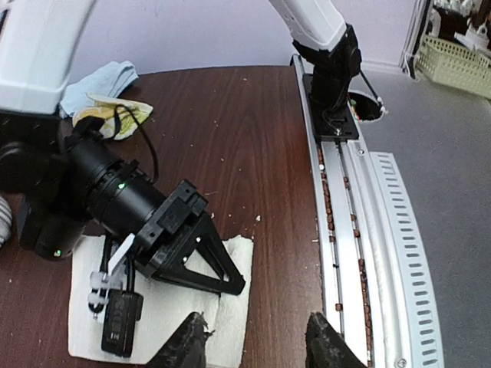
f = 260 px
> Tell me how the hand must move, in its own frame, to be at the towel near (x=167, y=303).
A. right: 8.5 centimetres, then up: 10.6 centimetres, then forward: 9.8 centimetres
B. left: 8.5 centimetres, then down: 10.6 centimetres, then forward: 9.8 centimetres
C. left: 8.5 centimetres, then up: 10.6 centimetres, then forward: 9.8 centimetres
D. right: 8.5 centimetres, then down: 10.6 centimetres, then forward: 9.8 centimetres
B
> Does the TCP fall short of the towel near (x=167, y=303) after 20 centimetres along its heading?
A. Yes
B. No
B
